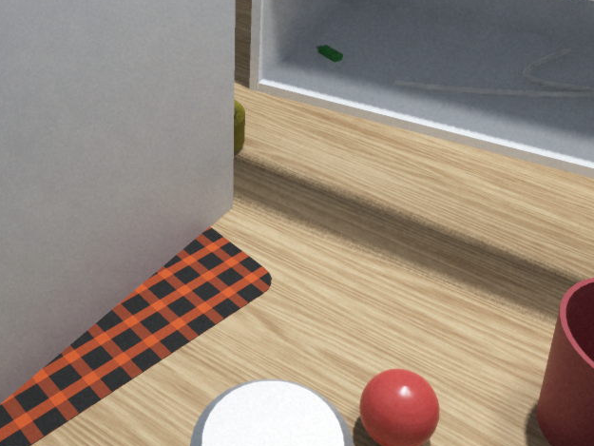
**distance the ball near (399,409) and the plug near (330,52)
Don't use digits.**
forty-seven centimetres

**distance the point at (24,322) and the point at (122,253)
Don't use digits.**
eight centimetres

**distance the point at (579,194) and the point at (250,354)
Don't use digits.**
thirty-three centimetres

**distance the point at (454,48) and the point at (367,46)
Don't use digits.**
ten centimetres

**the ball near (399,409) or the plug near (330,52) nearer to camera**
the ball

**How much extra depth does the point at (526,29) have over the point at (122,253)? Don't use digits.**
forty-one centimetres

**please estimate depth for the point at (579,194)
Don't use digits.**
fifty-six centimetres

